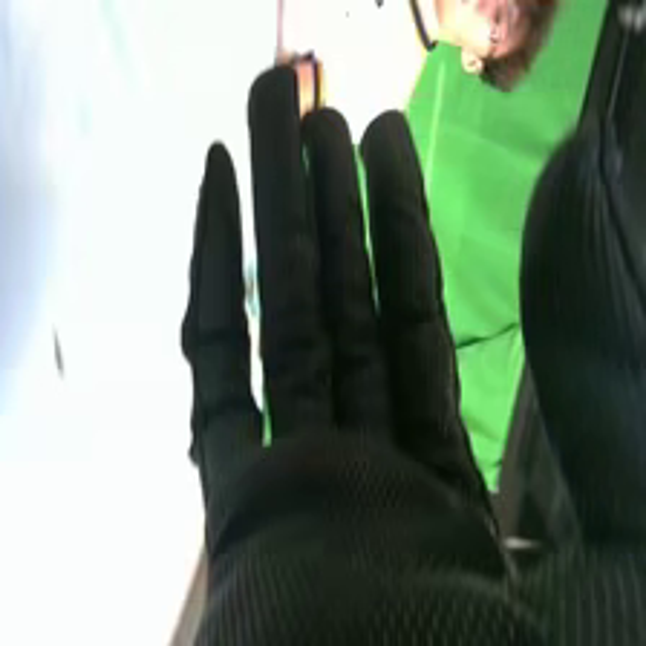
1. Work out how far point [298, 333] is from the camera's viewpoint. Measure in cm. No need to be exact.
around 10 centimeters
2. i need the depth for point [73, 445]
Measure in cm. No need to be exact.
around 14 centimeters
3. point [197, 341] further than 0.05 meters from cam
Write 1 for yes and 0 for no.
1
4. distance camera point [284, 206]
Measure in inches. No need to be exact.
around 4 inches
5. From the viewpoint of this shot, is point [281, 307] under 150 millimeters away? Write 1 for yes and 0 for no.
1
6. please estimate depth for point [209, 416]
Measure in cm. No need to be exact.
around 11 centimeters
